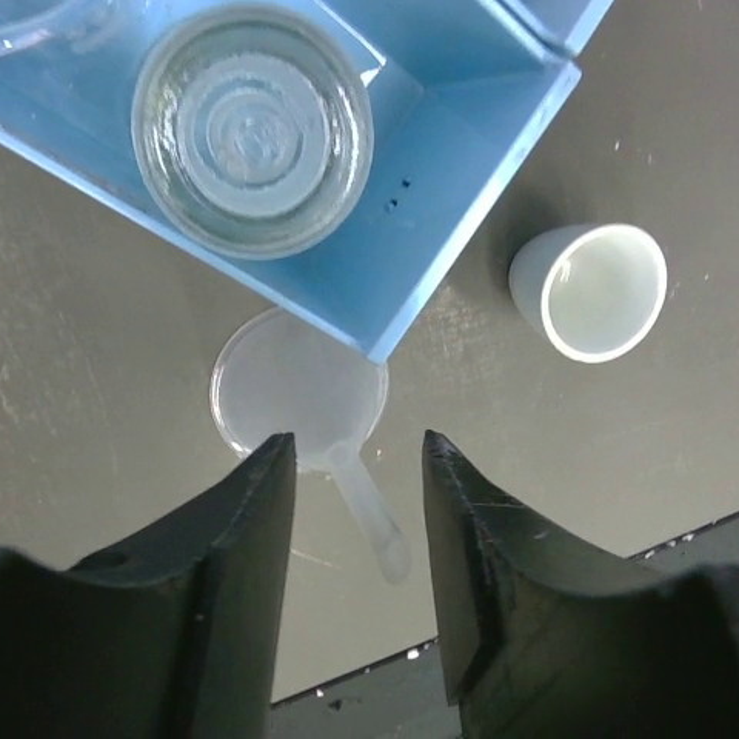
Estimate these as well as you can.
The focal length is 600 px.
(1) In which lateral direction, left or right, does the small white cup at <585, 284> sit relative to the gripper?
Options: right | left
Solution: right
(2) How far does the camera sit from the small white cup at <585, 284>?
Options: 21.7 cm | 11.9 cm | 39.8 cm
Solution: 21.7 cm
